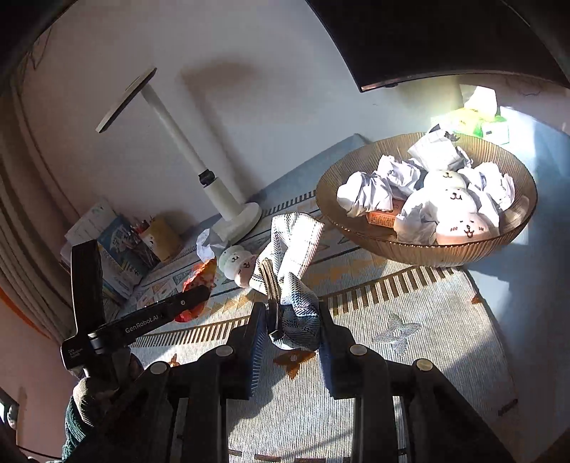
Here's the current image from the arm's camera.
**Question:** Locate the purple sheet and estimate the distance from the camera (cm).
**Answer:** No purple sheet visible

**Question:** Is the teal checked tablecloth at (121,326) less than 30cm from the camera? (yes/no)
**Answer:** No teal checked tablecloth visible

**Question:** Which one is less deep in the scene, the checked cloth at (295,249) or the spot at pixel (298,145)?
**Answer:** checked cloth at (295,249)

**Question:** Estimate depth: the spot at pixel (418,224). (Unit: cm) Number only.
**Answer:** 18.3

